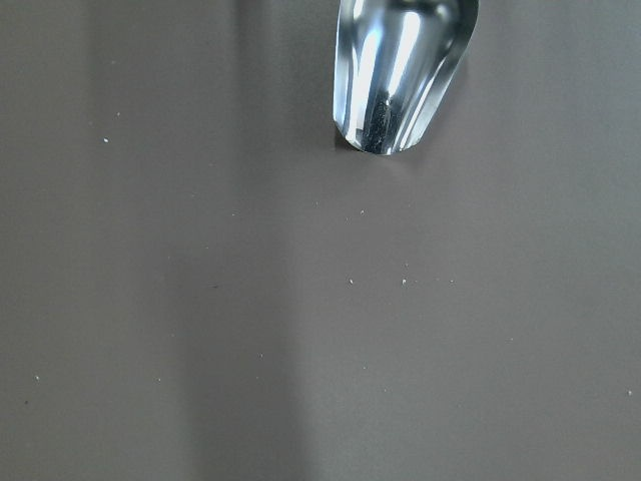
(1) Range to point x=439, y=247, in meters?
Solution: 0.359 meters.
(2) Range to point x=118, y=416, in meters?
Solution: 0.365 meters.
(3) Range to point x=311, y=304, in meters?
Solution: 0.362 meters.
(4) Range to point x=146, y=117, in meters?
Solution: 0.370 meters.
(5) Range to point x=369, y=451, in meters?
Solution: 0.358 meters.
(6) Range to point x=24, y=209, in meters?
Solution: 0.372 meters.
